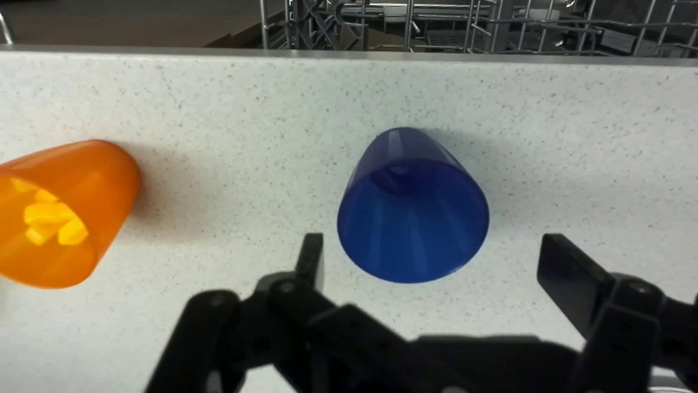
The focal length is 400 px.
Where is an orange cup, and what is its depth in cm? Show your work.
Location: (78, 178)
Endpoints: (70, 144), (70, 286)
Size in the image = 286 − 144 = 142 px
True size ≈ 8.6 cm
Distance = focal length × true size / size in the image = 400 × 8.6 / 142 = 24.2 cm
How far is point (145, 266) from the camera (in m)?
0.33
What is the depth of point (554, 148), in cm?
26.6
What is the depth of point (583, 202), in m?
0.28
